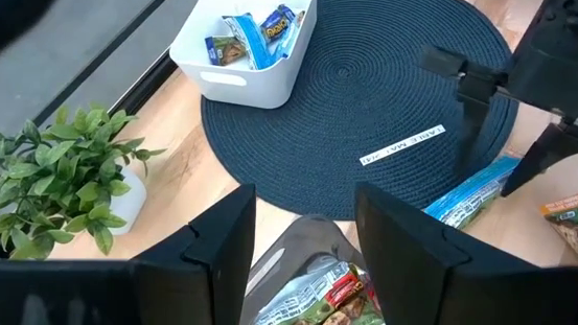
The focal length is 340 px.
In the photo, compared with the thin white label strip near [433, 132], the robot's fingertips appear lower.
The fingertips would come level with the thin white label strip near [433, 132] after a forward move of 253 millimetres.
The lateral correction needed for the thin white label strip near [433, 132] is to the right.
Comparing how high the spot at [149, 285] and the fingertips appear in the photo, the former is lower.
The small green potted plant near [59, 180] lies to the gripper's left.
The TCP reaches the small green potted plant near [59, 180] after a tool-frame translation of 189 millimetres left, 69 millimetres down and 150 millimetres forward.
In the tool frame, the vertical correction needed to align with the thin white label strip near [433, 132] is 62 millimetres down.
